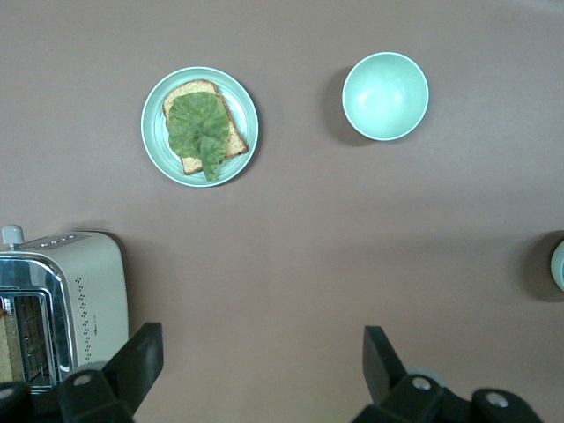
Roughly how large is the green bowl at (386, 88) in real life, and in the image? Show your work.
Physical span ≈ 13.5 cm
Edge pixels: (385, 52), (385, 140)
Span in pixels = 140 - 52 = 88 px
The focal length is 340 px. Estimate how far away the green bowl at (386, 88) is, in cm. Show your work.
Distance = focal length × physical span / span in pixels = 340 × 13.5 / 88 = 52.2 cm
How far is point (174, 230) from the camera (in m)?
0.62
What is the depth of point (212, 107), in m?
0.56
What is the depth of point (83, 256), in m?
0.51
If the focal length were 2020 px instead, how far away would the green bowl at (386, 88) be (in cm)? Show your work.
Distance = focal length × physical span / span in pixels = 2020 × 13.5 / 88 = 309.9 cm
